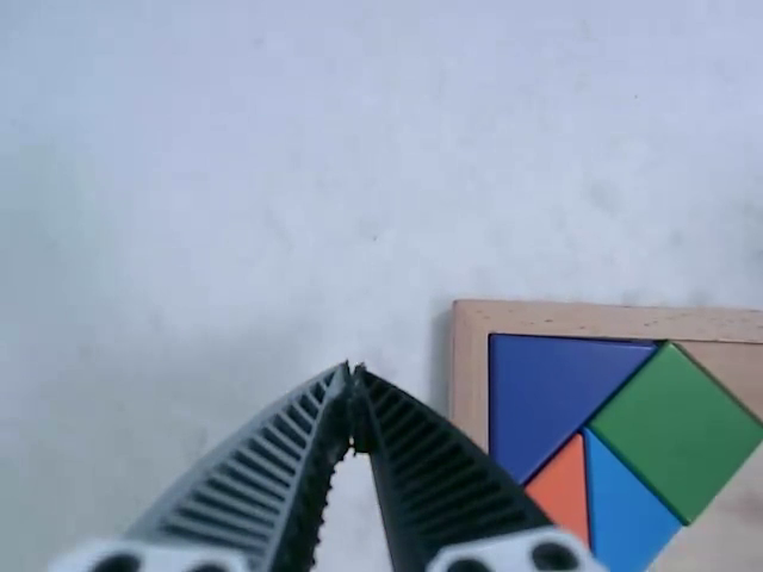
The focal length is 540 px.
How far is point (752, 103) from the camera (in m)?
0.17
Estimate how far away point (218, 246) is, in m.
0.16
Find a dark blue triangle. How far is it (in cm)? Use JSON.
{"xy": [543, 395], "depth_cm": 13.7}
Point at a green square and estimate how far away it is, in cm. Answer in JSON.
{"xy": [674, 430], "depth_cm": 13.3}
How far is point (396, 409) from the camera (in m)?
0.11
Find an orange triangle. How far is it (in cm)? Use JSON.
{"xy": [560, 489], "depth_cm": 13.1}
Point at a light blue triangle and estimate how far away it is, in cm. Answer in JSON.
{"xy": [626, 507], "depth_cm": 12.9}
